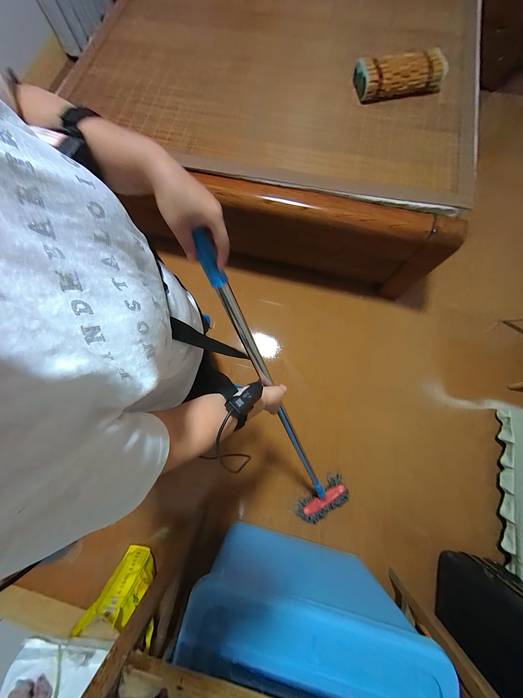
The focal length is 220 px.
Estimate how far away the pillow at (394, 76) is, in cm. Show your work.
Edges: (352, 82), (448, 67)
Physical span ≈ 40.7 cm
Span in the image = sqrt((448 - 352)^2 + (82 - 67)^2) = 97 px
Distance from the camera = focal length * physical span / span in the image = 220 * 40.7 / 97 = 92.3 cm
